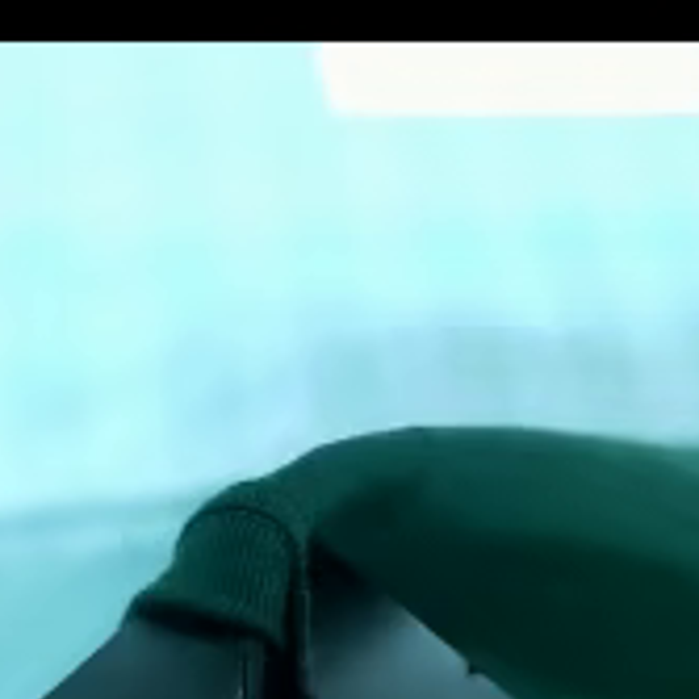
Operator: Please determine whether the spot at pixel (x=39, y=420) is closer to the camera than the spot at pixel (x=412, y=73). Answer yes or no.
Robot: Yes.
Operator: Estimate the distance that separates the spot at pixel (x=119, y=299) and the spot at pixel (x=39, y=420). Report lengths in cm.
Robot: 7.8 cm or so.
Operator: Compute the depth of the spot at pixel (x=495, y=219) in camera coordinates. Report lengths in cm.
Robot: Approximately 60.6 cm.
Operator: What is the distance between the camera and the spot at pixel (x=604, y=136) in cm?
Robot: About 64.6 cm from the camera.
